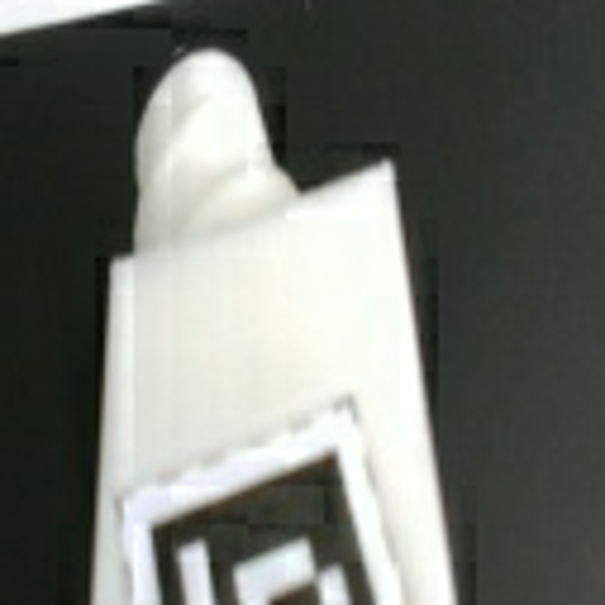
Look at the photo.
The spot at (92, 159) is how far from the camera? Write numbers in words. Fourteen centimetres.
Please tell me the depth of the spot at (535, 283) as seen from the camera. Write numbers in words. Fourteen centimetres.
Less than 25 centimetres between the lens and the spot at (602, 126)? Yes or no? Yes.
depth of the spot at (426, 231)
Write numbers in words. Fourteen centimetres.
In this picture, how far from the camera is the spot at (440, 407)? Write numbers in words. Thirteen centimetres.
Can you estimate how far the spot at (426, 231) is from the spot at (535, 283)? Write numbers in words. Two centimetres.
